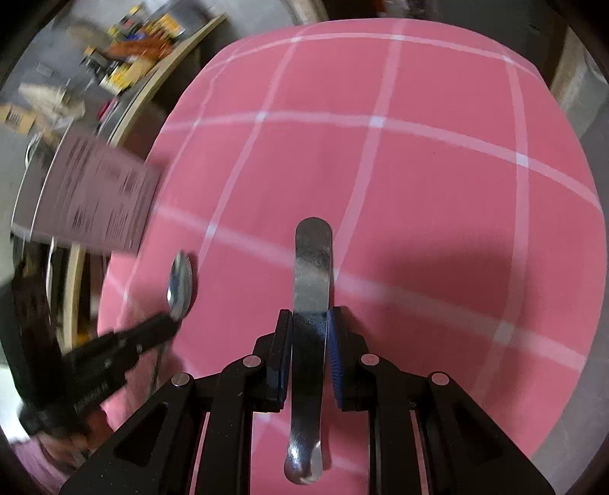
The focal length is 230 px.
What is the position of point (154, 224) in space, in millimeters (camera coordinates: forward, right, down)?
(201, -154, -33)

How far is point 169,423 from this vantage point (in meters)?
0.043

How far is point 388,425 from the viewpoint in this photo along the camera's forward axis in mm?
47

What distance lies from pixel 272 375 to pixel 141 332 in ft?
0.479

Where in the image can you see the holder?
(91, 194)

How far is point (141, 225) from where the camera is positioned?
7.86 inches

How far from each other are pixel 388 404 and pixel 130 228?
25.1 centimetres

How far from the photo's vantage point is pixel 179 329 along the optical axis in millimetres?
165

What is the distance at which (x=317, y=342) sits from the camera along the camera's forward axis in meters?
0.110

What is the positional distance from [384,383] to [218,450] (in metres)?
0.052

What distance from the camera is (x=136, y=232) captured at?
0.196m

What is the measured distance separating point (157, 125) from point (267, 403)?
27.87 inches

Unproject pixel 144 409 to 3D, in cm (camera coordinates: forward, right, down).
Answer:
(4.5, -4.7, 4.5)

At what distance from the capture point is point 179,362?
0.525 ft

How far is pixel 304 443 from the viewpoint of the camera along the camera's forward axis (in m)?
0.098

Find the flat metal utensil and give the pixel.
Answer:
[313, 266]
